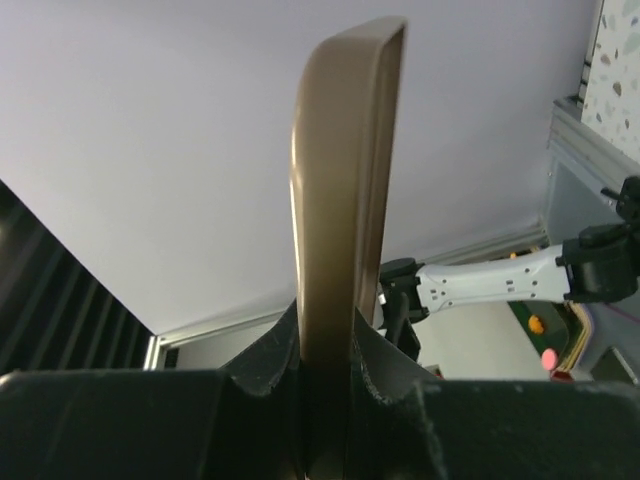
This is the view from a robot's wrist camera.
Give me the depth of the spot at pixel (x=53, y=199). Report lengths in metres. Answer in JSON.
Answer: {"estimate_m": 0.663}
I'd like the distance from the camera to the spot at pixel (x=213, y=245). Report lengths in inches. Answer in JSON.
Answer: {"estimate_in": 30.4}
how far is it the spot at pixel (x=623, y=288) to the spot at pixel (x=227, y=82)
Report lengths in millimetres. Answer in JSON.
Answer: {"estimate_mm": 576}
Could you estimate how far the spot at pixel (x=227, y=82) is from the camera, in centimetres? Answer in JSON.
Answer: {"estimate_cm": 56.3}
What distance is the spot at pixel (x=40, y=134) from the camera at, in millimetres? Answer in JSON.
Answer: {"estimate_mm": 584}
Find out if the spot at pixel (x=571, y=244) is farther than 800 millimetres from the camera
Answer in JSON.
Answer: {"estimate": false}
